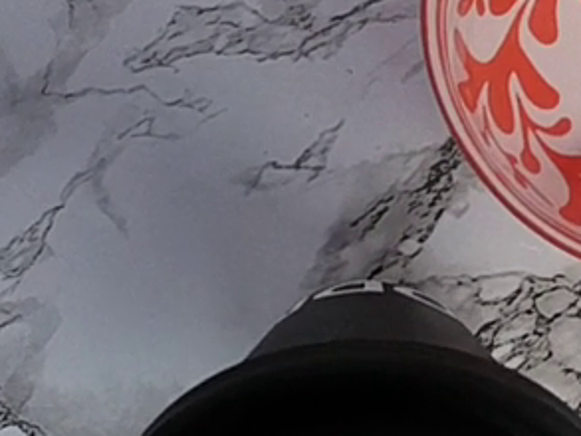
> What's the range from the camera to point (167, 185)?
Looks like 21.2 centimeters.
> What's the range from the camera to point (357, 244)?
Looks like 20.3 centimeters.
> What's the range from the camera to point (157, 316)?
Looks like 21.2 centimeters.
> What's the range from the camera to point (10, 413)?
Looks like 21.9 centimeters.
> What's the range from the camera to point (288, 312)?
Looks like 20.4 centimeters.
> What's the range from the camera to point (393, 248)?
Looks like 20.1 centimeters.
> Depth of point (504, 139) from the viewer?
It's roughly 17.2 centimeters from the lens.
